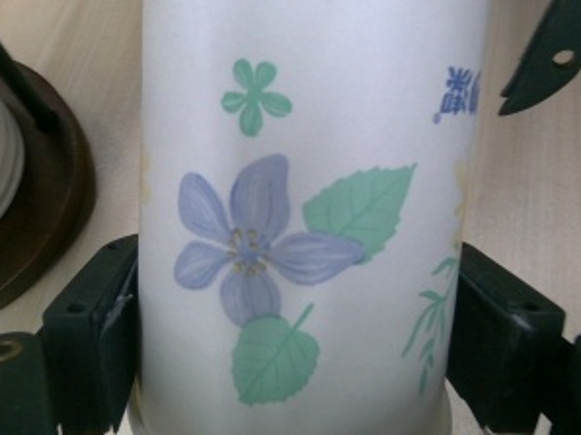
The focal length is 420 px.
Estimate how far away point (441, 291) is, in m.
0.057
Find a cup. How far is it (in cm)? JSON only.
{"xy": [312, 94], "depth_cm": 4.7}
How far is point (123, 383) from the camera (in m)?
0.069
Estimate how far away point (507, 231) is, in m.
0.146
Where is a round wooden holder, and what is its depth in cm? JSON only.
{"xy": [2, 266], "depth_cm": 13.5}
